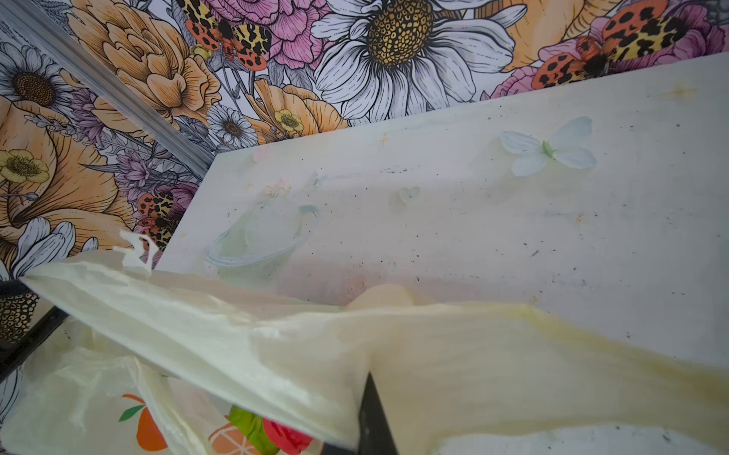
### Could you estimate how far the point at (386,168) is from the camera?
roughly 444 mm

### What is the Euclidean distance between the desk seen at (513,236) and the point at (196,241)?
roughly 618 mm

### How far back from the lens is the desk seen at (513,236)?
roughly 310 mm

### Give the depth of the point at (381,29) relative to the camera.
roughly 377 mm

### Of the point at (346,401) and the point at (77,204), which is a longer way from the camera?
the point at (77,204)

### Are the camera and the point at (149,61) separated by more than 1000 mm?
no

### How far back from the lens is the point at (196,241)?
roughly 582 mm

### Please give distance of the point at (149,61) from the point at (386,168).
roughly 523 mm

